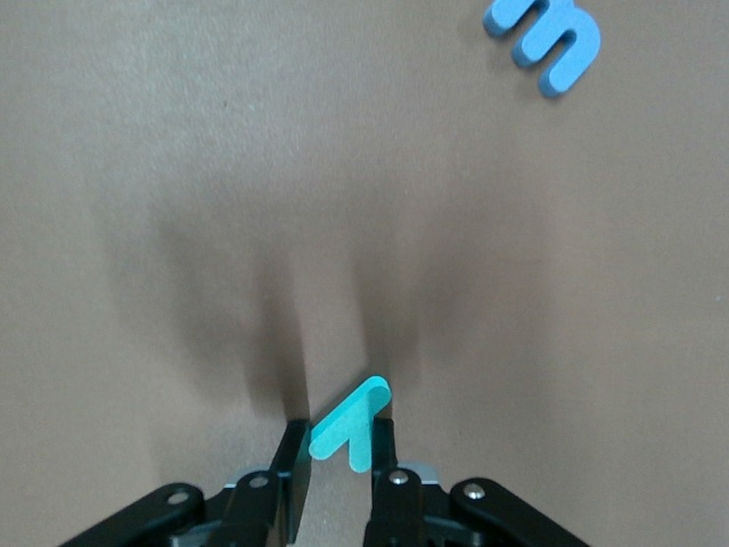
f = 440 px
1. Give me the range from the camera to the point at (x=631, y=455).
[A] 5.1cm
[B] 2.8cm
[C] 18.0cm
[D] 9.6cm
C
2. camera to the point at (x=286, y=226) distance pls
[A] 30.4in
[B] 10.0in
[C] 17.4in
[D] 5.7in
D
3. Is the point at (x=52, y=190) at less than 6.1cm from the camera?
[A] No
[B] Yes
A
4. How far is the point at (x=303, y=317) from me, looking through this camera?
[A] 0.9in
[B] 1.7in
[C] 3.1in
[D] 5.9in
D
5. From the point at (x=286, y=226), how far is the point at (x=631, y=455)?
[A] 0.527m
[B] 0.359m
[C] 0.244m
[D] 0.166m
D
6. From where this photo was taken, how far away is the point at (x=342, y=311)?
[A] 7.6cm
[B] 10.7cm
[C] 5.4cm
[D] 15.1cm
D
